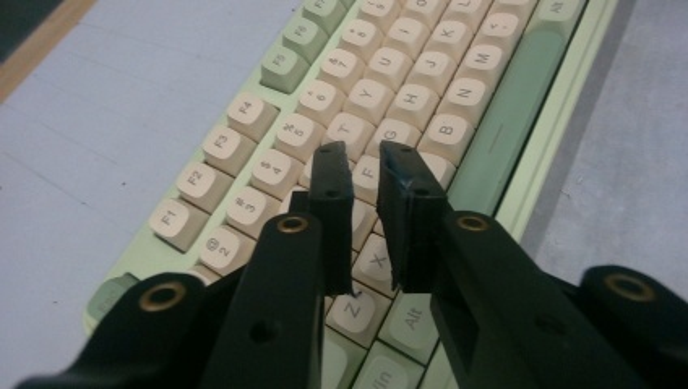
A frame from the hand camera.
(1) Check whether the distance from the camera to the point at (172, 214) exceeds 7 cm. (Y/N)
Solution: Y
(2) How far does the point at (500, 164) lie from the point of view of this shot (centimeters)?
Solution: Approximately 12.7 cm.
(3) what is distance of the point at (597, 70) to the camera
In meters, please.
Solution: About 0.163 m from the camera.
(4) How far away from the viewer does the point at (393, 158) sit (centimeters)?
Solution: It's roughly 10.0 cm from the lens.
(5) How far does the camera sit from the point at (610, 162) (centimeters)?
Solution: It's about 14.4 cm away.
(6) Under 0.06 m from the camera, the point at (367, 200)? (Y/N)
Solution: N
